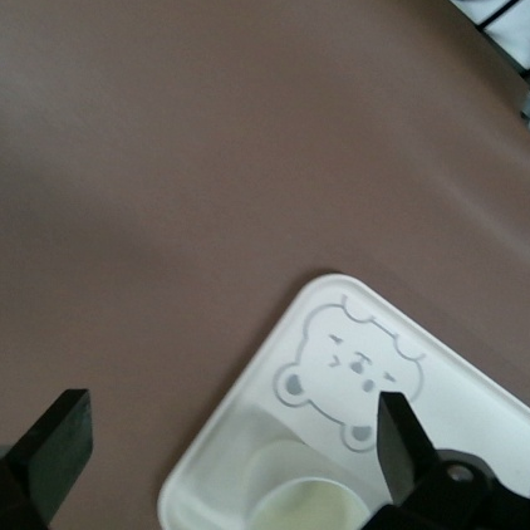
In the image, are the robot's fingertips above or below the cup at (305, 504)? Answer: Above
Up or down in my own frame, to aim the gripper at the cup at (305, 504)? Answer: Down
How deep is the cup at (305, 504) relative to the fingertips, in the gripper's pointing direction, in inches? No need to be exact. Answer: 6 in
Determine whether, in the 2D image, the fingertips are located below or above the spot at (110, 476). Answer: Above
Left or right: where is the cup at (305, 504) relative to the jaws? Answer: Right
